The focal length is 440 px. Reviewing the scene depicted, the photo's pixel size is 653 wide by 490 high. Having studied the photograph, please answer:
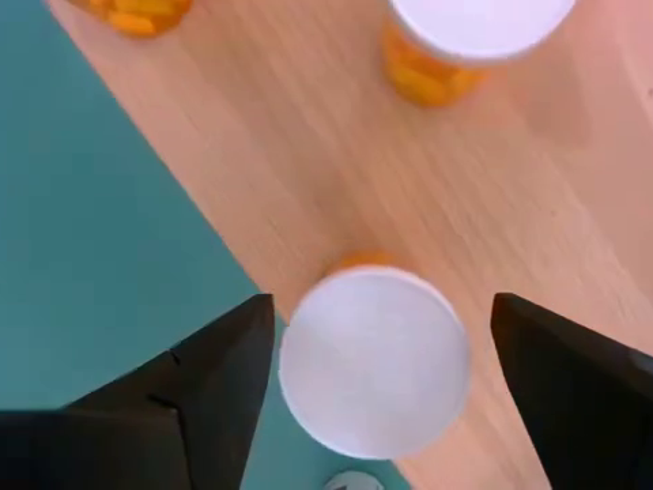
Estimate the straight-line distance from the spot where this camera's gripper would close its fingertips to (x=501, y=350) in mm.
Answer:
26

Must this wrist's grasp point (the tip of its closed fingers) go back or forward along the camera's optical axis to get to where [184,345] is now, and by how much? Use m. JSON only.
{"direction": "back", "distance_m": 0.031}

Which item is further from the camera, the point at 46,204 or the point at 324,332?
the point at 46,204

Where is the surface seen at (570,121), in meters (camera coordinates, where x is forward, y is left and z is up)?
(0.154, -0.089, 0.045)

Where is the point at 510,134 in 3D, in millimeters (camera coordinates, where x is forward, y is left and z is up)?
(156, -67, 40)

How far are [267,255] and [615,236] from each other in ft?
0.426

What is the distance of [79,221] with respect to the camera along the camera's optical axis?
1.070 feet

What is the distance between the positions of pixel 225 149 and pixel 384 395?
109 mm

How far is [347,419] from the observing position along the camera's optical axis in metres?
0.100

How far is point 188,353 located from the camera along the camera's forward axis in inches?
2.91

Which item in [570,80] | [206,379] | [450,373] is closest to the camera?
[206,379]

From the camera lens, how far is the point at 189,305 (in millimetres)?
326

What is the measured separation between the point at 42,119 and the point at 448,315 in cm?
33.6

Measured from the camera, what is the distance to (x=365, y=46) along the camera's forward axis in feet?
0.518

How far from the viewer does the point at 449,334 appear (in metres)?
0.096

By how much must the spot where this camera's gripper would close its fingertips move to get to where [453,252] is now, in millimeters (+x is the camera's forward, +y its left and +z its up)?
(53, -30, 16)

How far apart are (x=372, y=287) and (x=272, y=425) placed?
0.887 feet

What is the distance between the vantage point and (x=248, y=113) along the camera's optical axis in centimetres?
16.4

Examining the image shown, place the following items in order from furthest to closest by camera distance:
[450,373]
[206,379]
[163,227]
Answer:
[163,227]
[450,373]
[206,379]

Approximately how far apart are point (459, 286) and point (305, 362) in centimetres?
8.4

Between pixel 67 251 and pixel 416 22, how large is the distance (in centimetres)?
31.7

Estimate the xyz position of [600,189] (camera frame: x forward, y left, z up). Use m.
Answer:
(0.155, -0.101, 0.020)

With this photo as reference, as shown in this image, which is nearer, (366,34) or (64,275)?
(366,34)

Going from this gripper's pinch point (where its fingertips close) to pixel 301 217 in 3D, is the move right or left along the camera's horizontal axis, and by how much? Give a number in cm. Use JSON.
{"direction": "left", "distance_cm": 2.6}

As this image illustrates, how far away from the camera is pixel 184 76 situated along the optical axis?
0.164 m

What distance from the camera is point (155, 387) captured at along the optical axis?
0.207ft

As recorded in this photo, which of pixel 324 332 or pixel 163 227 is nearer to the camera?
pixel 324 332
